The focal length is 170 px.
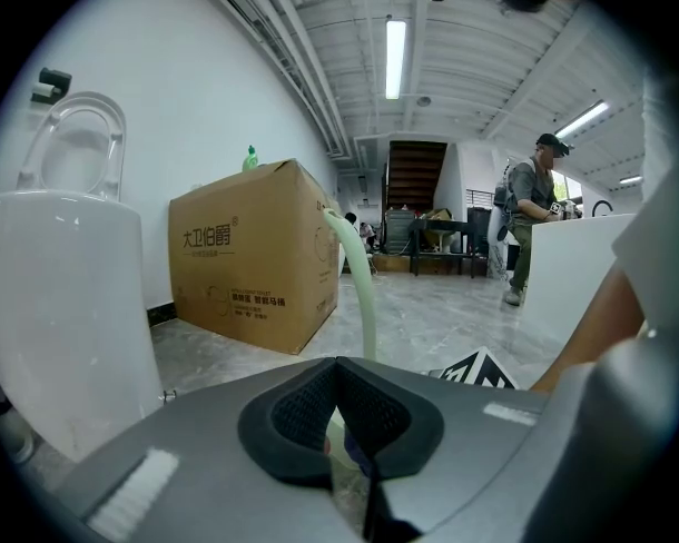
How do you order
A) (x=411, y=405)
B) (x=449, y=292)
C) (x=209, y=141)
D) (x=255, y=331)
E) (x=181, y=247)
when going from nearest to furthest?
(x=411, y=405)
(x=255, y=331)
(x=181, y=247)
(x=209, y=141)
(x=449, y=292)

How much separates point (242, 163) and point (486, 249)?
3823 mm

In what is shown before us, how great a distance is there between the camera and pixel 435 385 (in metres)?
0.061

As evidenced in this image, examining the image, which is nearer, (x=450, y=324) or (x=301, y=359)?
(x=301, y=359)

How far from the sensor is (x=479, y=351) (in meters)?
0.128

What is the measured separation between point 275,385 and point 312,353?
1.779ft

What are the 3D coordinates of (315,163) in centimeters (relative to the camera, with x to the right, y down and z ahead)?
(-41.3, -190.1, 264.1)

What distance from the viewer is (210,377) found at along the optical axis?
14.59 inches

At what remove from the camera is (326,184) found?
329.4 centimetres

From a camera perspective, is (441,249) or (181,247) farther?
(441,249)

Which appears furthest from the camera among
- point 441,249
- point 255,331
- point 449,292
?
point 441,249

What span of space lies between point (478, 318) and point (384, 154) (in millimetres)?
3938

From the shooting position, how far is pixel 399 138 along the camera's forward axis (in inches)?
107.74

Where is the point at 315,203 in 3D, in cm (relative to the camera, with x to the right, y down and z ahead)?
(-8.7, -25.2, 59.0)

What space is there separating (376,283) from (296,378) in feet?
6.097

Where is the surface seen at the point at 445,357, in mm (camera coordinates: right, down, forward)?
(369, 298, 489)

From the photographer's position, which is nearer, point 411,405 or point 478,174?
point 411,405

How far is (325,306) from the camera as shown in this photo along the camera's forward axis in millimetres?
759

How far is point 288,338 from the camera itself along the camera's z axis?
1.767 feet

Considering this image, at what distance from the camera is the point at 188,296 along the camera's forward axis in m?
0.647

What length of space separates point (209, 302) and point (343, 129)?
10.673 ft

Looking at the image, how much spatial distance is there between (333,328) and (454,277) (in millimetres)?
2241

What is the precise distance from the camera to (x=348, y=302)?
3.801ft
